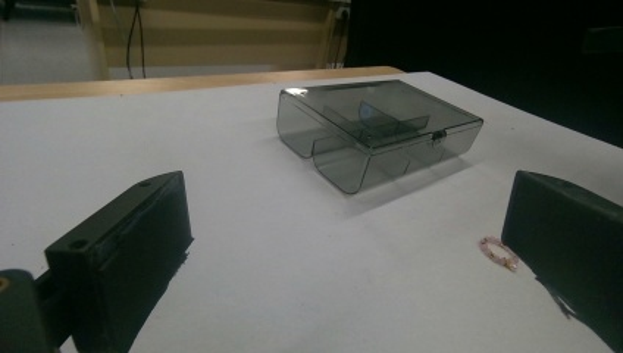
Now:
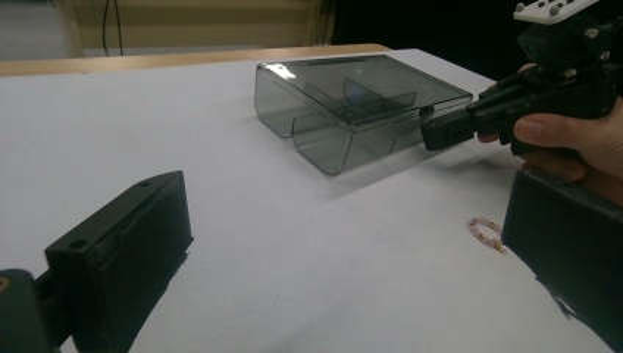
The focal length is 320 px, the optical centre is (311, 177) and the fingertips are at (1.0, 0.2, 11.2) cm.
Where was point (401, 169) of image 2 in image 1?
[415, 190]
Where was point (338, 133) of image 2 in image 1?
[356, 154]
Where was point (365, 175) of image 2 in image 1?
[381, 195]
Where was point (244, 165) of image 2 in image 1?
[268, 183]
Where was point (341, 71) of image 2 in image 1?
[357, 95]
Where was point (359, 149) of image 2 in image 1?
[375, 170]
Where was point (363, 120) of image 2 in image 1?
[379, 143]
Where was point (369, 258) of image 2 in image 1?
[385, 272]
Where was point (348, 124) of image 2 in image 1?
[367, 147]
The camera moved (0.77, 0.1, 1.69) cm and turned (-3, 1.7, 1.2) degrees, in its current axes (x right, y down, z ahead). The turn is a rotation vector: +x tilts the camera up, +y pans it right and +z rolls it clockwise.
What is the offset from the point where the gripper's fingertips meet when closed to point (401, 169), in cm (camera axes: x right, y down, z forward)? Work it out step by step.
Same point in image 1: (415, 190)
Lens distortion: small
Corrected for the turn = (415, 190) rotated by (3, -1.7, -1.2) degrees = (405, 171)
Parallax in x = 405 - 401 = 4 px, too small to triangulate
Estimated depth ≈ 28.0 cm
Right of the camera = (x - centre x) × depth / focal length = (401 - 311) × 28.0 / 320 = 7.9 cm
Down from the camera = (y - centre y) × depth / focal length = (169 - 177) × 28.0 / 320 = -0.7 cm
Offset = (right, down, depth) - fingertips = (7.9, -0.7, 28.0) - (1.0, 0.2, 11.2) = (6.9, -0.9, 16.8) cm
Between the fingers? no
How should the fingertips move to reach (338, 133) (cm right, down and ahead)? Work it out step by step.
Same point in image 1: (356, 154)
Lens distortion: small
Corrected for the turn = (356, 154) rotated by (3, -1.7, -1.2) degrees = (346, 136)
Parallax in x = 346 - 338 = 8 px, too small to triangulate
Estimated depth ≈ 22.5 cm
Right of the camera = (x - centre x) × depth / focal length = (338 - 311) × 22.5 / 320 = 1.9 cm
Down from the camera = (y - centre y) × depth / focal length = (133 - 177) × 22.5 / 320 = -3.1 cm
Offset = (right, down, depth) - fingertips = (1.9, -3.1, 22.5) - (1.0, 0.2, 11.2) = (0.9, -3.3, 11.3) cm
Between the fingers? no
